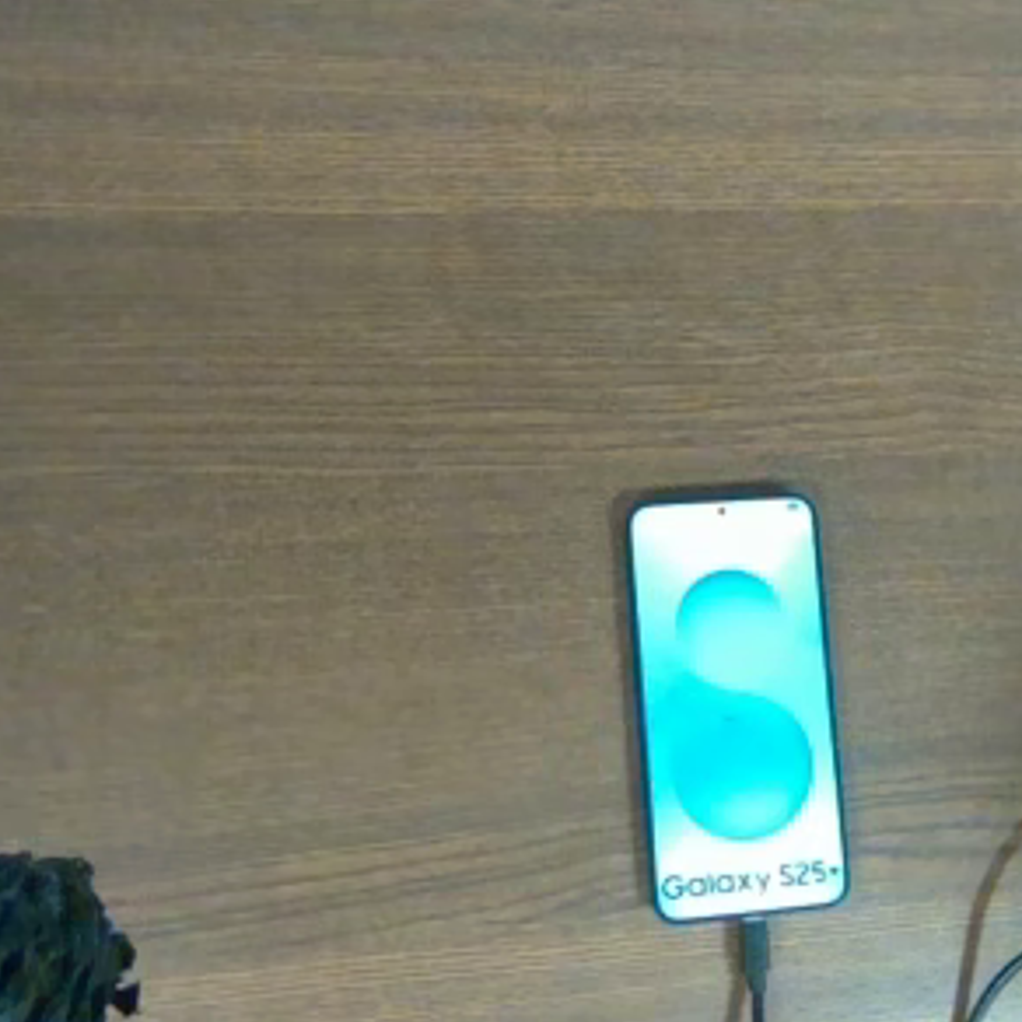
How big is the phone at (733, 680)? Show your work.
Real span ≈ 15.8 cm
Endpoints: (719, 496), (752, 912)
Span in pixels = √((752 - 719)² + (912 - 496)²) = 417 px
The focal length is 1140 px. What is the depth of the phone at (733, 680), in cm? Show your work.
Depth = focal length × real span / span in pixels = 1140 × 15.8 / 417 = 43.2 cm
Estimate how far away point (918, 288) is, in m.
0.481
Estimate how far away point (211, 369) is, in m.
0.430
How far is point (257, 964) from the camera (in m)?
0.404
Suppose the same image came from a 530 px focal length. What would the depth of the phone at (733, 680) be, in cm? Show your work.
Depth = focal length × real span / span in pixels = 530 × 15.8 / 417 = 20.1 cm
